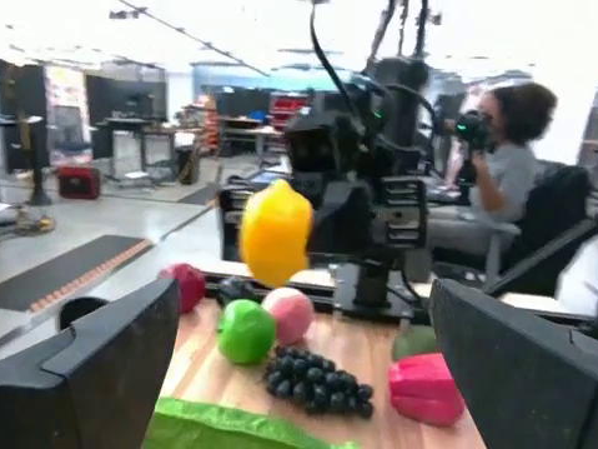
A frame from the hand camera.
<question>Compute the depth of the spot at <194, 349> in camera coordinates. Report lengths in feet.</question>
<answer>1.8 feet</answer>
<question>The spot at <578, 45>: less than 10 feet from camera? Reply YES or NO.</question>
<answer>NO</answer>
<question>Which is further off, the seated person at <501, 161> or the lemon at <277, 233>?</question>
<answer>The seated person</answer>
<question>Please report the distance between the lens and the spot at <171, 41>. Report lengths in feet.</question>
<answer>17.3 feet</answer>
<question>How much distance separates the camera from the spot at <170, 60> (feet)?</question>
<answer>17.5 feet</answer>
